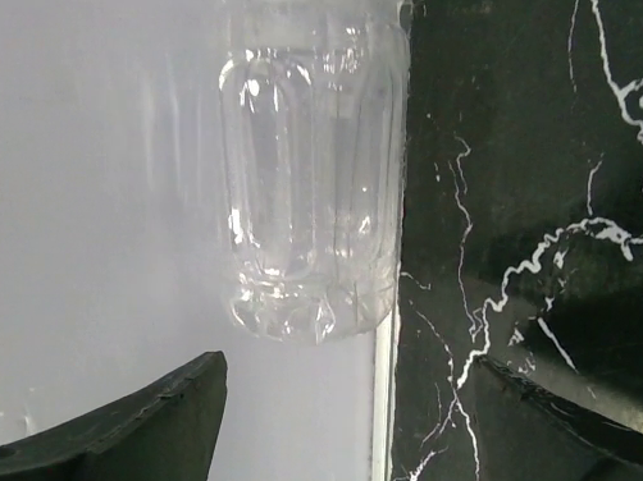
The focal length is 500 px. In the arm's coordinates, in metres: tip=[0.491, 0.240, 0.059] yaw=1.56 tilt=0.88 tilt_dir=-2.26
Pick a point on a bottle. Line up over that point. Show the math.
Bottle: pixel (314, 76)
Going straight down, the gripper lands at: (432, 322)
Gap right in the image ≈ -0.027 m
Gap up in the image ≈ 0.081 m
Image right, in the arm's axes = (cos(yaw), sin(yaw)) = (cos(1.56), sin(1.56)) = (0.011, 1.000)
Image up, in the arm's axes = (-sin(yaw), cos(yaw)) = (-1.000, 0.011)
Move = gap right × image right + gap up × image up = -0.027 × (0.011, 1.000) + 0.081 × (-1.000, 0.011) = (-0.081, -0.026) m
Goal = tip + move = (0.491, 0.240) + (-0.081, -0.026) = (0.410, 0.214) m
Length of the move = √((-0.081)² + (-0.026)²) = 0.085 m
Lined up to begin with (within 0.02 m)? 0.085 ≥ 0.02, so no
